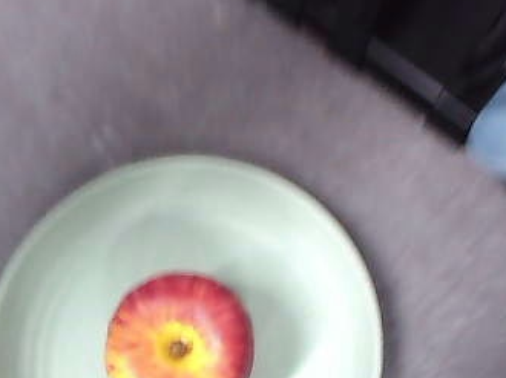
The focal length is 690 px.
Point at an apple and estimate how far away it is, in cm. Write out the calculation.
Position in the image: (180, 335)
Edge pixels: (106, 348), (252, 348)
Size in pixels = 252 - 106 = 146 px
Actual size ≈ 6.4 cm
Distance = focal length × actual size / size in pixels = 690 × 6.4 / 146 = 30.2 cm
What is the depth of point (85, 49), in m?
0.412
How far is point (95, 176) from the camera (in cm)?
39.2
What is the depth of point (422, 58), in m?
0.375
